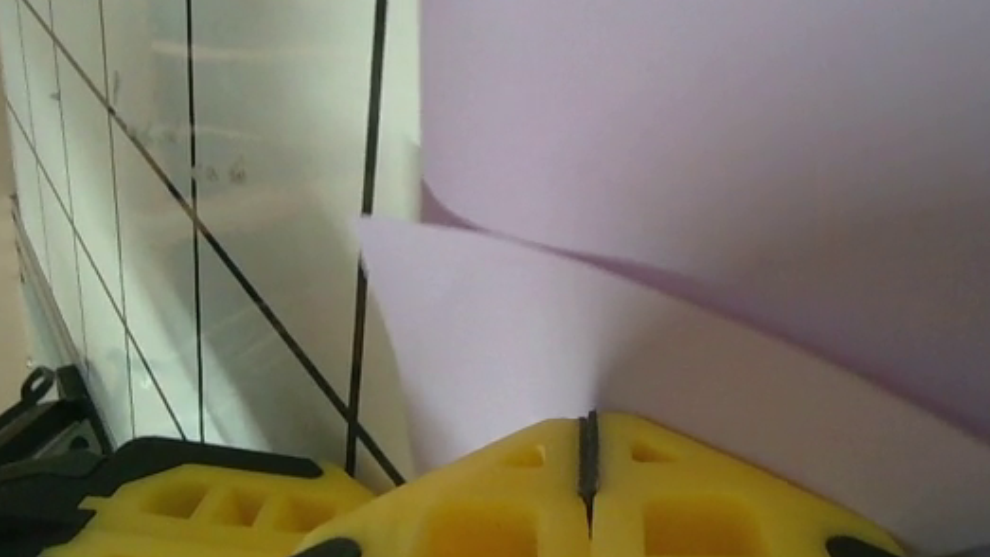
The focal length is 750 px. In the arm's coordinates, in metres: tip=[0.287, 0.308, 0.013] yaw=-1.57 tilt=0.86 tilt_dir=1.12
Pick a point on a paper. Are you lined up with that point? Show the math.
Paper: at (513, 336)
Spot straight below the gripper: (617, 447)
Gap right in the image ≈ -0.021 m
Gap up in the image ≈ 0.010 m
Image right, in the arm's axes = (cos(yaw), sin(yaw)) = (cos(-1.57), sin(-1.57)) = (0.001, -1.000)
Image up, in the arm's axes = (-sin(yaw), cos(yaw)) = (1.000, 0.001)
Move = gap right · image right + gap up · image up = -0.021 · (0.001, -1.000) + 0.010 · (1.000, 0.001) = (0.010, 0.021) m
Target = tip + move = (0.287, 0.308) + (0.010, 0.021) = (0.297, 0.329) m
Distance to move = √(0.010² + 0.021²) = 0.023 m
Lined up (within 0.02 m)? 0.023 ≥ 0.02, so no
